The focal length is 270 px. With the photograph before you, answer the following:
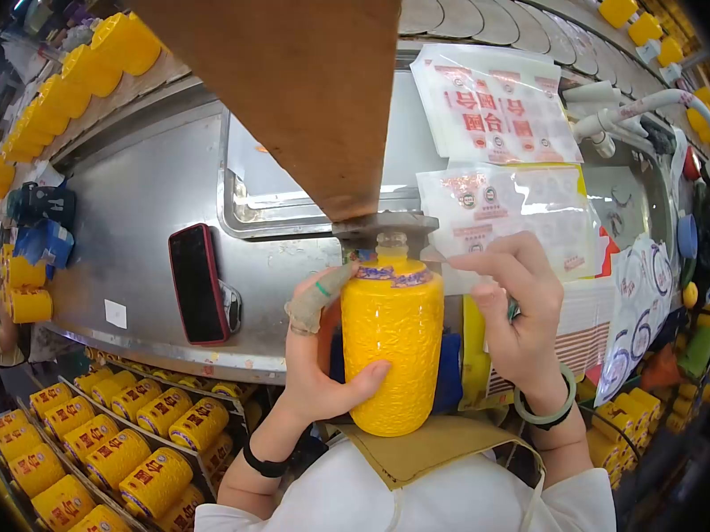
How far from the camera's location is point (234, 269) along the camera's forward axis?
351 mm

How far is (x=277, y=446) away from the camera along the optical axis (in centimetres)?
25.4

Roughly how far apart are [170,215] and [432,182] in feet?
1.295

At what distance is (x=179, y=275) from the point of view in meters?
0.340

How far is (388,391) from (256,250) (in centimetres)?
24.3

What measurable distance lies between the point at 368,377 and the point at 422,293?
7.6cm

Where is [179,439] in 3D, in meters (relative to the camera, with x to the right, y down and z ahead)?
(-0.359, 0.367, 0.391)

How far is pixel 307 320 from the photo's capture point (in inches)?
8.05

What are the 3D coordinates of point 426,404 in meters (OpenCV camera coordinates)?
(0.067, 0.130, 0.227)

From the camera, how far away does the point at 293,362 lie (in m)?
0.219

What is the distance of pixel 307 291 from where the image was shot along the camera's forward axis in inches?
8.30

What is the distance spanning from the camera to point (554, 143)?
1.012 feet

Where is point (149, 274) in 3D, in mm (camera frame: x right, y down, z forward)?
(-346, 18, 364)

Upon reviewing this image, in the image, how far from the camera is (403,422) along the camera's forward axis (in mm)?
219

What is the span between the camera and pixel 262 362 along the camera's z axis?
34.7 centimetres
